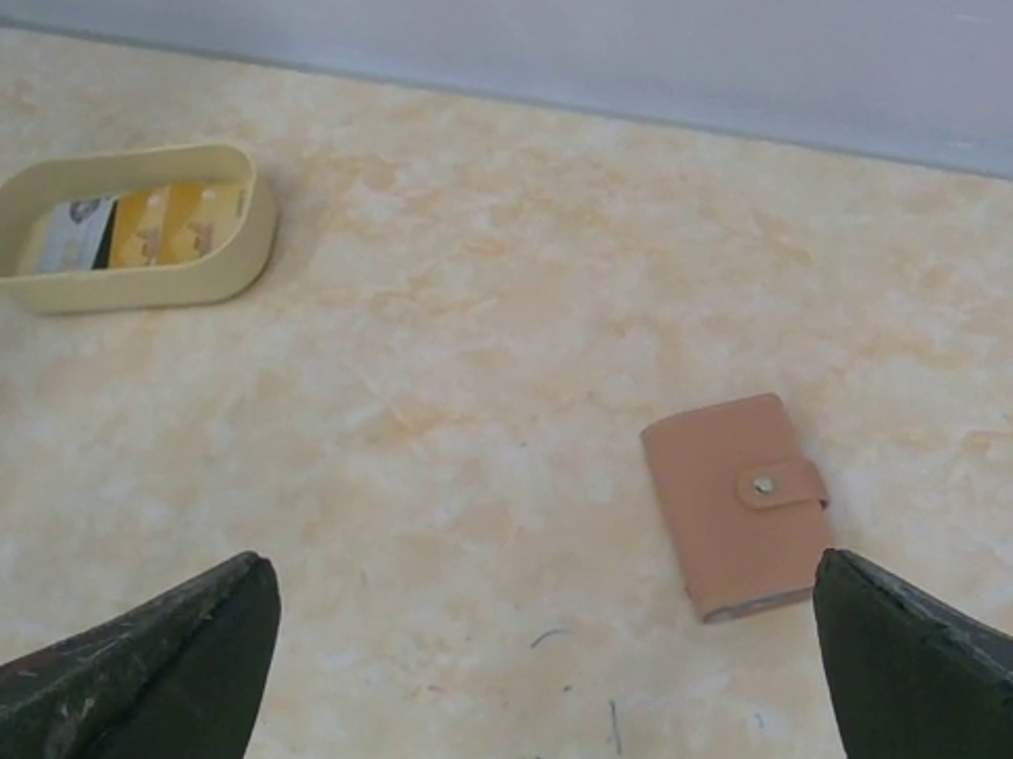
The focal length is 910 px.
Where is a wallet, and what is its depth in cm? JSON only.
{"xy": [736, 480], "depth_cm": 44.5}
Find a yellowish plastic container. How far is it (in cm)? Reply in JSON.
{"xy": [209, 280], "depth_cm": 55.5}
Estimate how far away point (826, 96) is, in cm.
53.4
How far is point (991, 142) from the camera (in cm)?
52.1
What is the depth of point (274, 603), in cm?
14.9
